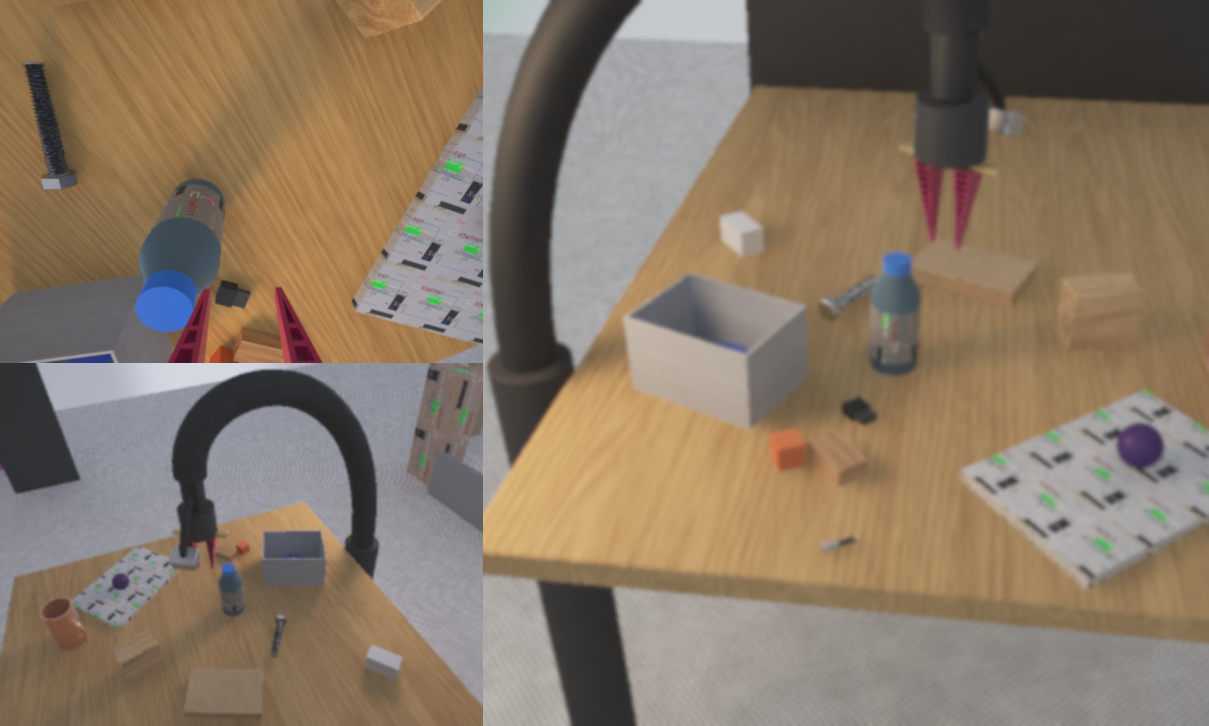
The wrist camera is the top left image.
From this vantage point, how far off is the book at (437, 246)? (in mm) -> Estimated at 270mm.
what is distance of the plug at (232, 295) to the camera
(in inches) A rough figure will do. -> Close to 11in.
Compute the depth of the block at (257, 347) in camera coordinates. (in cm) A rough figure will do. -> Somewhere near 30cm.
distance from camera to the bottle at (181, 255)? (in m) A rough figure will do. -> Maybe 0.16m.
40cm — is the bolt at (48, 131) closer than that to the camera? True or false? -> True
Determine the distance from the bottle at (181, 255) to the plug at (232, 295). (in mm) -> I'd say 152mm.
